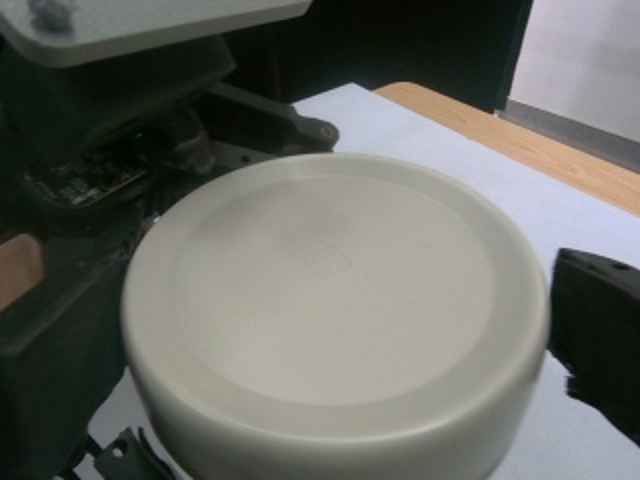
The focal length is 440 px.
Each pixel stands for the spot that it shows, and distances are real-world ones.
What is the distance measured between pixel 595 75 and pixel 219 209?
197.2cm

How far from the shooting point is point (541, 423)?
243mm

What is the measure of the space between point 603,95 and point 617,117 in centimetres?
9.6

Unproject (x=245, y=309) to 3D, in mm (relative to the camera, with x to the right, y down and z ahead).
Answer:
(-14, 12, 78)

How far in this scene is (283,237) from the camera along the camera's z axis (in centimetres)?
9.1

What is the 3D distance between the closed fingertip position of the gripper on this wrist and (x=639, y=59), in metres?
1.890

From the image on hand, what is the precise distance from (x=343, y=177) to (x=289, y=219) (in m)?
0.020

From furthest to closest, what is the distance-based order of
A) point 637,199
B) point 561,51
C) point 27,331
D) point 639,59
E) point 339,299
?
point 561,51 → point 639,59 → point 637,199 → point 339,299 → point 27,331

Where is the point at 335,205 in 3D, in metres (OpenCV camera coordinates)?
(0.003, -0.008, 0.099)

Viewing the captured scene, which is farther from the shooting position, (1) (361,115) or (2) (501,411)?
(1) (361,115)

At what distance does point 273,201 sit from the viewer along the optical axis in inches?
3.90

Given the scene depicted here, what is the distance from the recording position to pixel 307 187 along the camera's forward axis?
103 mm

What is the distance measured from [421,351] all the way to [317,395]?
0.063 feet

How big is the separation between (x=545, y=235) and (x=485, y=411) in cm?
33.0

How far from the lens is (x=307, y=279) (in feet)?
0.275

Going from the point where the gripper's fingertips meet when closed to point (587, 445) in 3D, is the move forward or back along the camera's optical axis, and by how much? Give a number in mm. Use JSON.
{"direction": "forward", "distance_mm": 121}

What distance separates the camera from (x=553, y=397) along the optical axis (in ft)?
0.833

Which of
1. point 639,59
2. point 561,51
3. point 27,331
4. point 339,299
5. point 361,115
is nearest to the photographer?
point 27,331

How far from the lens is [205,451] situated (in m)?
0.063

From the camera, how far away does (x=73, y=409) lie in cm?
6.7

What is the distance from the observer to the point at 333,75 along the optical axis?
43.67 inches

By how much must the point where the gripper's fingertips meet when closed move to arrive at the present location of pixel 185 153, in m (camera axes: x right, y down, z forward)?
(-0.047, -0.035, 0.026)

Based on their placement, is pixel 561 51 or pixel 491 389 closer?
pixel 491 389

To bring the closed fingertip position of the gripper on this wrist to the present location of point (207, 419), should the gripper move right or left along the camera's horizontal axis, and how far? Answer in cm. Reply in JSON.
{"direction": "left", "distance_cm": 1.9}

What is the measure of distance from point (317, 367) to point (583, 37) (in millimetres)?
2003

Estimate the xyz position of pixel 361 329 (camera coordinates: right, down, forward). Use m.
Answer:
(0.007, 0.015, 0.076)

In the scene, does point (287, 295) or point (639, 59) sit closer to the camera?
point (287, 295)
